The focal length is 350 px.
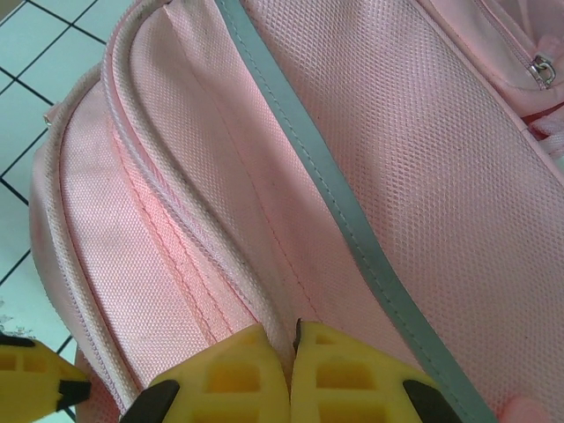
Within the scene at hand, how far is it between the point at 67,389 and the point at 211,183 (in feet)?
0.509

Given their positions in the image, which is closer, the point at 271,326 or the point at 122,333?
the point at 271,326

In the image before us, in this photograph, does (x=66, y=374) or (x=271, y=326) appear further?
(x=66, y=374)

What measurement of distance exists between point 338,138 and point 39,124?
1.356 ft

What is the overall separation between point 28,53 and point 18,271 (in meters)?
0.295

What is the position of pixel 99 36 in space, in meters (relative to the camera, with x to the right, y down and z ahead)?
(-0.232, -0.227, 0.437)

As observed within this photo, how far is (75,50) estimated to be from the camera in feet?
1.427

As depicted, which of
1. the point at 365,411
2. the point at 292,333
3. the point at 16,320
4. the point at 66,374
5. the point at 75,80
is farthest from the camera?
the point at 75,80

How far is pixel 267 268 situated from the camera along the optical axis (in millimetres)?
93

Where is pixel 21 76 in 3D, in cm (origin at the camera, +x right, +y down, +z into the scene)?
(-32.7, -17.5, 43.3)

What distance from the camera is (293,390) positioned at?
6.1 cm

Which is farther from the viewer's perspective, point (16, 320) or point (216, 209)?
point (16, 320)

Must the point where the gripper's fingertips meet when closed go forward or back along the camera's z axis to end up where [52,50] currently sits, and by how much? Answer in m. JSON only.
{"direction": "forward", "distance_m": 0.348}

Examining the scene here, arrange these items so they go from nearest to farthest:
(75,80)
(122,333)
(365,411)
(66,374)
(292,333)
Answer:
(365,411), (292,333), (122,333), (66,374), (75,80)

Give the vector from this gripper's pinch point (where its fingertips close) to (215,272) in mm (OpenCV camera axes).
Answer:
(-21, -18, 4)

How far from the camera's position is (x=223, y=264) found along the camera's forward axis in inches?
3.49

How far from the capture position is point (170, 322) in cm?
10.8

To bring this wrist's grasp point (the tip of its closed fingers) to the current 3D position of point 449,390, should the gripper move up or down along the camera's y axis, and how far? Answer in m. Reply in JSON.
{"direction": "down", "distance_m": 0.020}

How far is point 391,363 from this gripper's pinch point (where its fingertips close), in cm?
3.2

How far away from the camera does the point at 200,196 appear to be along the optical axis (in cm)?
9.2

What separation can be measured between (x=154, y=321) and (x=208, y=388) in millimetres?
52

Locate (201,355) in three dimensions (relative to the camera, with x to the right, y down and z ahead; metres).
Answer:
(-0.017, 0.029, 0.073)

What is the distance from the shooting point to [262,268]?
0.299 ft

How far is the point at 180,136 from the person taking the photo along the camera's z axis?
100 millimetres

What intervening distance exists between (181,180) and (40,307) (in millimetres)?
318

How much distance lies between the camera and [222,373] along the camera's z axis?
0.070 m
